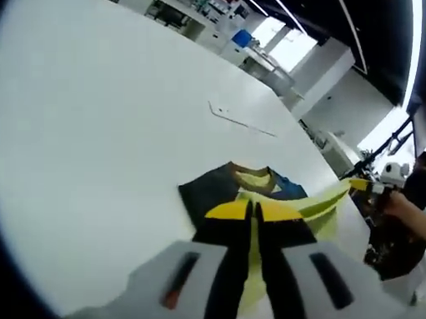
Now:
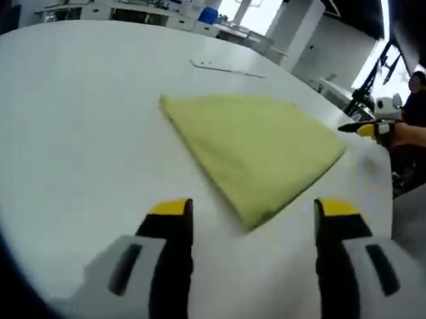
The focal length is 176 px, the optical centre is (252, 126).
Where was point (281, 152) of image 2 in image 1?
hidden
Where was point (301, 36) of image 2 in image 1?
[323, 83]
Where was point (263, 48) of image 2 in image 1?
[284, 86]
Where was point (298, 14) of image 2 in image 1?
[327, 61]
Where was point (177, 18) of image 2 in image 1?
[212, 32]
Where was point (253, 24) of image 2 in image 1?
[281, 58]
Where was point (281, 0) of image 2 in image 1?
[315, 42]
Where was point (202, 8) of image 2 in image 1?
[238, 29]
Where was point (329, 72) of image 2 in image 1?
[339, 128]
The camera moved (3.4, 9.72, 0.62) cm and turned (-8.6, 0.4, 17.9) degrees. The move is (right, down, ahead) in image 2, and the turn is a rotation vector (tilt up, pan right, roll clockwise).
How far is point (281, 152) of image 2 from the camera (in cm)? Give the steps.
Match in image 1: hidden, so can't triangulate
Depth by eye: about 27.4 cm
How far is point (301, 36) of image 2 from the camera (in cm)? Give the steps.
Match in image 1: (323, 83)
Lens distortion: too large to triangulate
Depth by eye: about 416.7 cm
